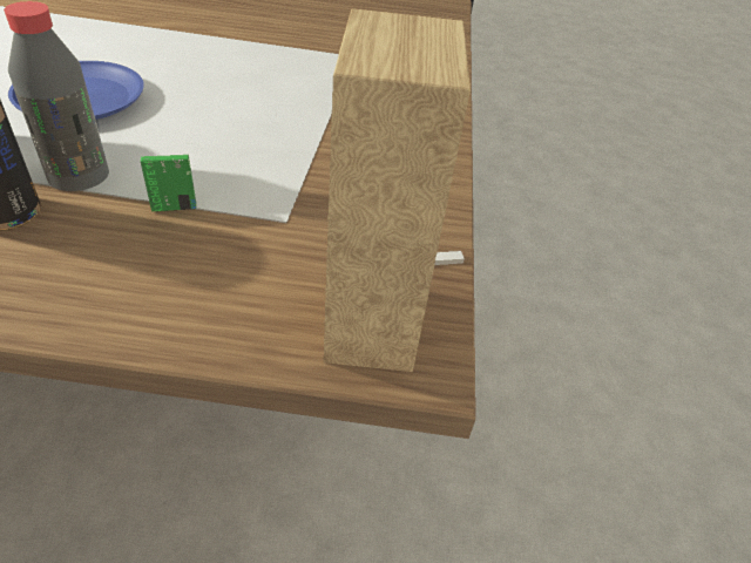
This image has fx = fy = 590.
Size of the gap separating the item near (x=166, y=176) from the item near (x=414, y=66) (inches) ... 5.9
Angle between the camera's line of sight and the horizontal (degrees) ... 44
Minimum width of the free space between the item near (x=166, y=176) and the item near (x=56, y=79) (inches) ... 2.4
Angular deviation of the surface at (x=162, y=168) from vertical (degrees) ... 0
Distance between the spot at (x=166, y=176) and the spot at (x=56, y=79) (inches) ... 4.2
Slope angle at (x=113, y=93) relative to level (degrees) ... 0
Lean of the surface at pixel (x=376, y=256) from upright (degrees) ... 0
